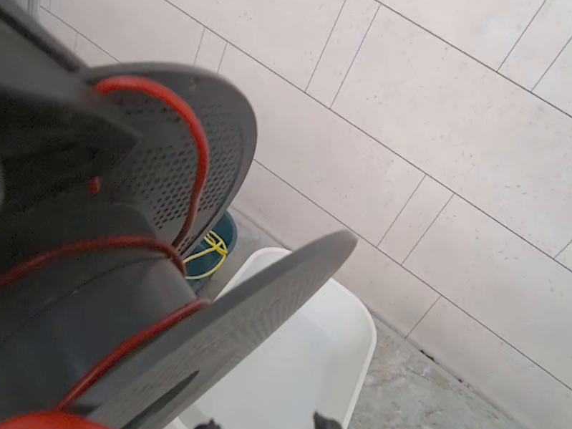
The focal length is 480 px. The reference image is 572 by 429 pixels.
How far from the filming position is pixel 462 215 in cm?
57.5

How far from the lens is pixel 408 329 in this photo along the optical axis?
0.68 meters

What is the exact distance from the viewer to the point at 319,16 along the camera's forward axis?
0.55 m

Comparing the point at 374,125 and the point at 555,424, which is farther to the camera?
the point at 555,424

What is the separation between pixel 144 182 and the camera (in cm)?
16.6

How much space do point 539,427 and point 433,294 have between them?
206 millimetres

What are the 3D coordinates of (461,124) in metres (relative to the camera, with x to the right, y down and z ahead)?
(0.191, -0.092, 0.530)

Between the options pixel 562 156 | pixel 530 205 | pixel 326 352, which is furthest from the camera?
pixel 326 352

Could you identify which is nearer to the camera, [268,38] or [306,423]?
[306,423]

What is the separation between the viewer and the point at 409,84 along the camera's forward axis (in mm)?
535

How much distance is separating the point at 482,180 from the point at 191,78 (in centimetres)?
47.3

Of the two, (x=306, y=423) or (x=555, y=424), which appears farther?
(x=555, y=424)

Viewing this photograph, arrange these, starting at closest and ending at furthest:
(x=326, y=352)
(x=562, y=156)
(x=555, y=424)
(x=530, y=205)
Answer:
(x=562, y=156)
(x=530, y=205)
(x=326, y=352)
(x=555, y=424)

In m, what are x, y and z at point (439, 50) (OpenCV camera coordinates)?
(0.161, -0.162, 0.504)

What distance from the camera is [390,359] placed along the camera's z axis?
0.62m

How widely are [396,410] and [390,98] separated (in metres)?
0.33

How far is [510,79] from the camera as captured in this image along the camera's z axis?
488 mm

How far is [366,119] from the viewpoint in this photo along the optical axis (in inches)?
22.67

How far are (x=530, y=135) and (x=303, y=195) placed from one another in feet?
0.93

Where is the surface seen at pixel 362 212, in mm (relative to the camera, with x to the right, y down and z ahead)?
(98, -3, 633)

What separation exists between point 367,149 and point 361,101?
5.7 cm

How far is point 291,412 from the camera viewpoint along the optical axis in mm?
518

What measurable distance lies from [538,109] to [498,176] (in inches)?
3.15
